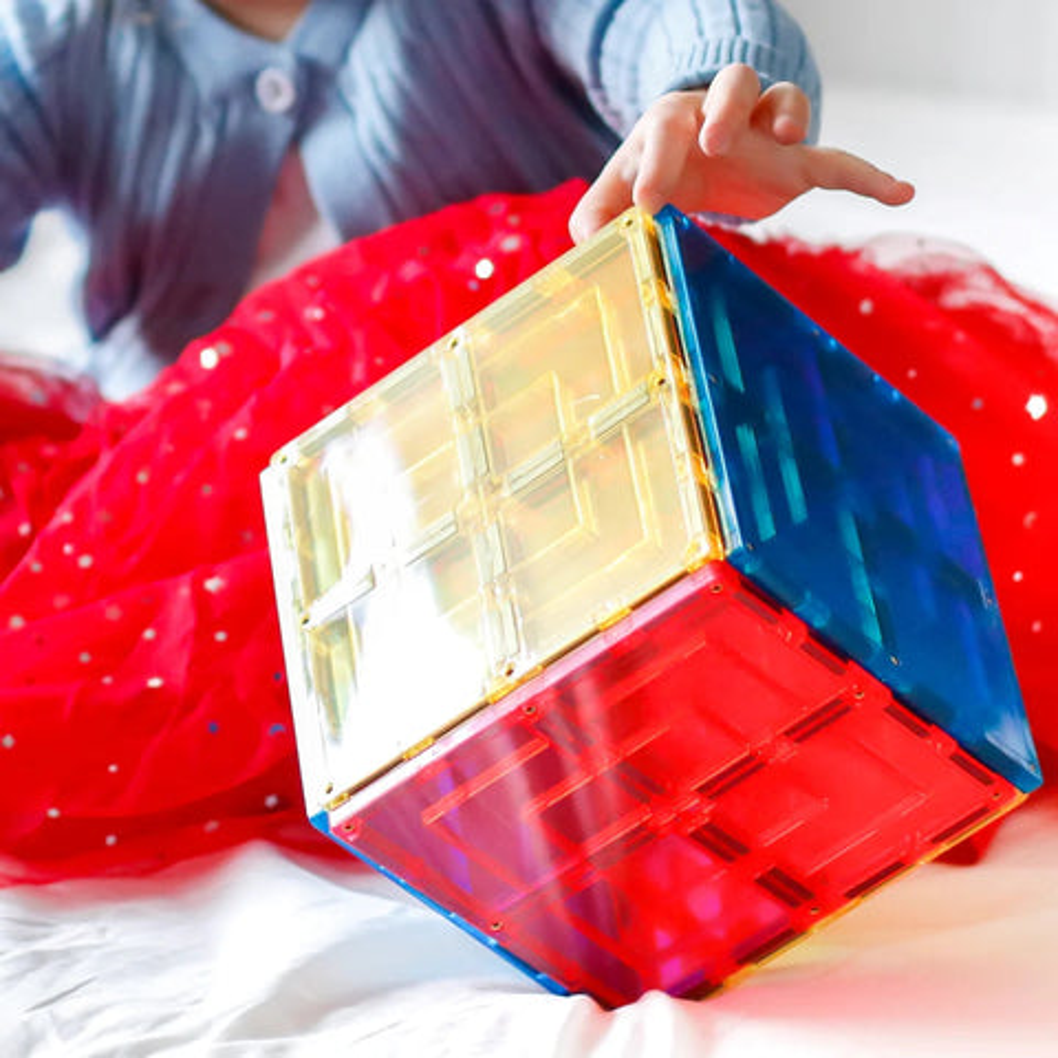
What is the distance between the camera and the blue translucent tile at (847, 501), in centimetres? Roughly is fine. 74
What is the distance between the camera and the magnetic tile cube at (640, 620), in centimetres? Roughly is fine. 70
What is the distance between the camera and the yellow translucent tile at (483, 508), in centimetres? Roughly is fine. 76
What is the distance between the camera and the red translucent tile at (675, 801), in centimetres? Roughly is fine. 74
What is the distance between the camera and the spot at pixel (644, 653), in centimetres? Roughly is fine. 71
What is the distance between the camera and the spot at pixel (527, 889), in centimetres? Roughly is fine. 77
